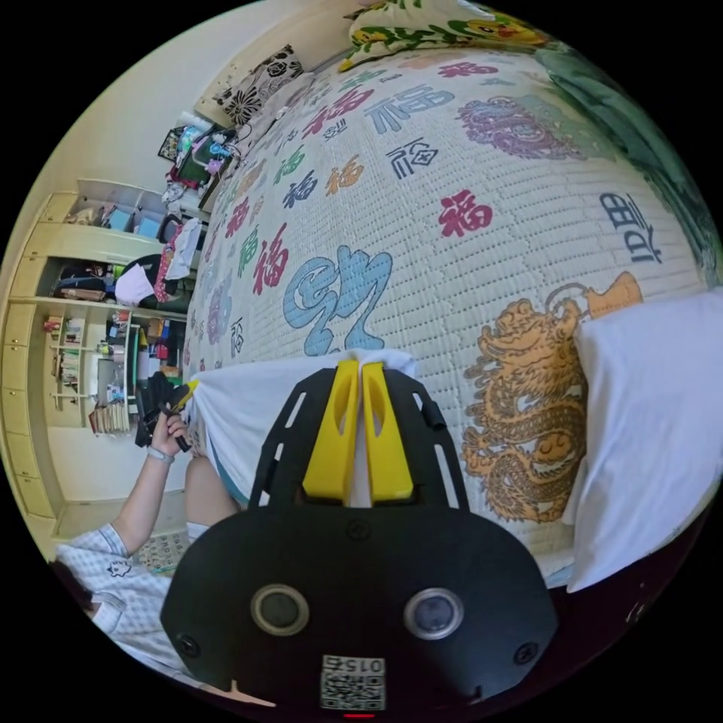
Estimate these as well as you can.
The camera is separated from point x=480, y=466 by 144 mm.
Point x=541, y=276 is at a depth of 120 mm.
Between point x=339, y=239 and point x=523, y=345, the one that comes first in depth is point x=523, y=345.
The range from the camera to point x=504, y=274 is 137 mm.
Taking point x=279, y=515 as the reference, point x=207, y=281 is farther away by 568 mm.
